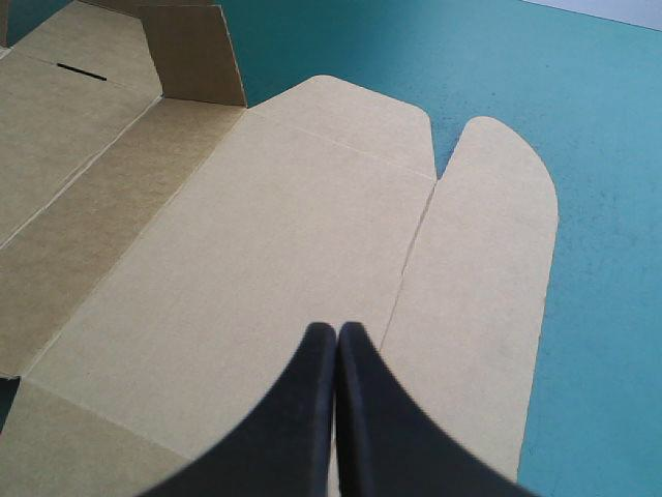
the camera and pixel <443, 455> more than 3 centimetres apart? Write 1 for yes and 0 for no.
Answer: 1
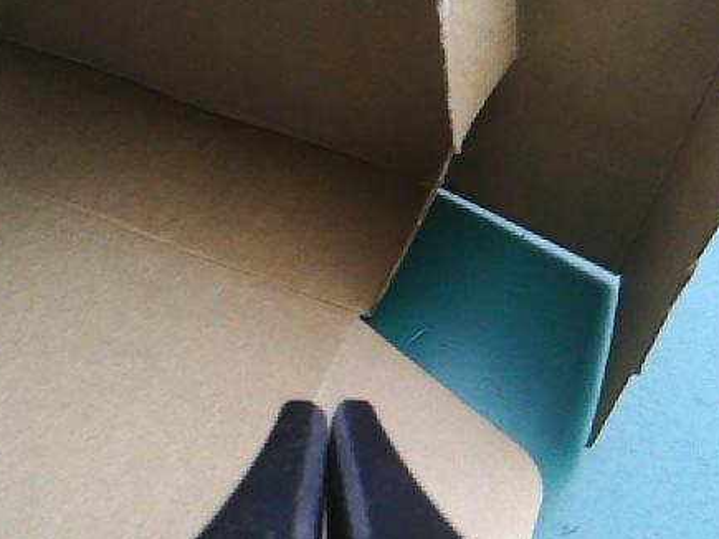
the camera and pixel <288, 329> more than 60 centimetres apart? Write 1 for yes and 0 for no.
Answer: 0
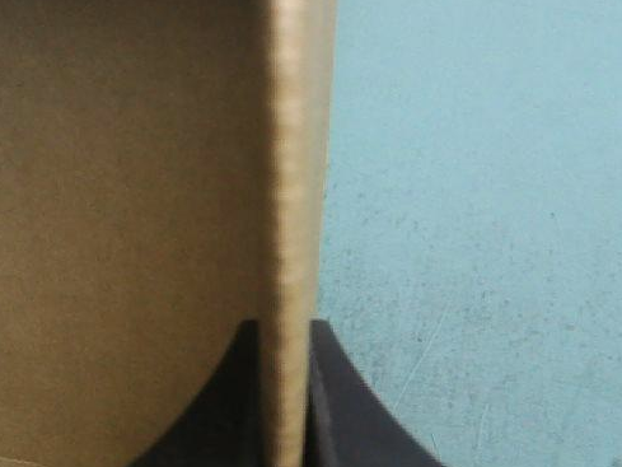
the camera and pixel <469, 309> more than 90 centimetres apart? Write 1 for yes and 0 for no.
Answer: 0
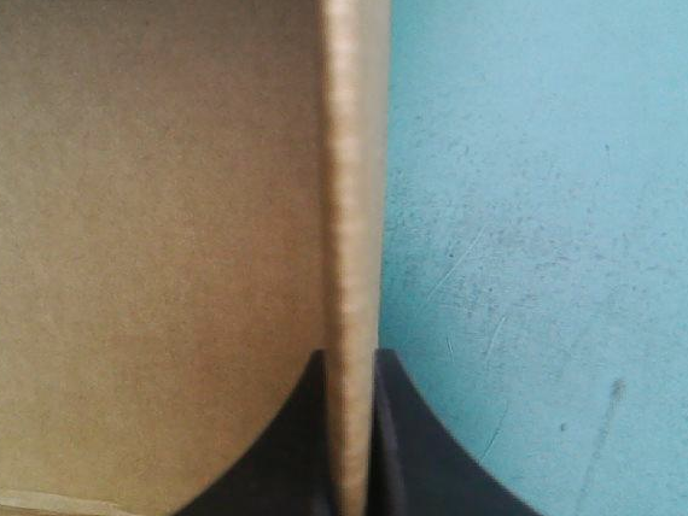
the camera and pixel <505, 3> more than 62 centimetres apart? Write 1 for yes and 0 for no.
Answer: 0
